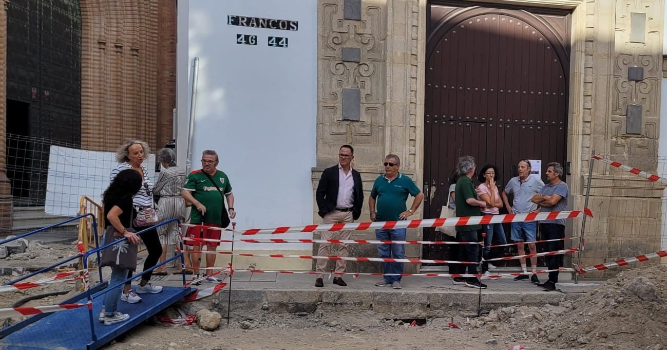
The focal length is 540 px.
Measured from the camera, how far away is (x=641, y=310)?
5.17 m

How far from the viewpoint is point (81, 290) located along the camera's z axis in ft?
20.8

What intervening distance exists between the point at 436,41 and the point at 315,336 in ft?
15.6

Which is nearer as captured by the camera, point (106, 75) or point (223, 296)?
point (223, 296)

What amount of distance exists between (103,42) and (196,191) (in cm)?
1008

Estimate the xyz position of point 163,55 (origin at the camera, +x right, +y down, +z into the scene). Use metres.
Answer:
(-5.39, -3.78, 17.25)

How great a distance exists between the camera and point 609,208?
8023 mm

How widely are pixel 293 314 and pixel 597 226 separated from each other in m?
4.78

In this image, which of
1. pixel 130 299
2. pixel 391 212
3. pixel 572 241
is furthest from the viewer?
pixel 572 241

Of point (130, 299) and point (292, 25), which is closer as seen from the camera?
point (130, 299)

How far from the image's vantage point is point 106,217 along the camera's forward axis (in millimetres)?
4820

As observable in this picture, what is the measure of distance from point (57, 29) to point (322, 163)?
40.1 ft

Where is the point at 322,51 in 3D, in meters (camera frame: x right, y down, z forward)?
(-0.15, -1.68, 7.42)

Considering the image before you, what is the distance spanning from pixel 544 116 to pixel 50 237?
366 inches

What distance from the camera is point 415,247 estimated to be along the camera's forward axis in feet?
24.7

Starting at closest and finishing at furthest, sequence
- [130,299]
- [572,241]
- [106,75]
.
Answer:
1. [130,299]
2. [572,241]
3. [106,75]

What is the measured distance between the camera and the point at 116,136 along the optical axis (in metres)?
15.0

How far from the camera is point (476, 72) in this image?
8188 millimetres

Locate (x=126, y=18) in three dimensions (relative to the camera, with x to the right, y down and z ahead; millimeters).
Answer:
(-5873, -4434, 15391)

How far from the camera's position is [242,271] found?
21.0ft

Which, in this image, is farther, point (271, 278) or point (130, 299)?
point (271, 278)

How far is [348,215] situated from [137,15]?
1185 centimetres

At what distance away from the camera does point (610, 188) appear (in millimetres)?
8016
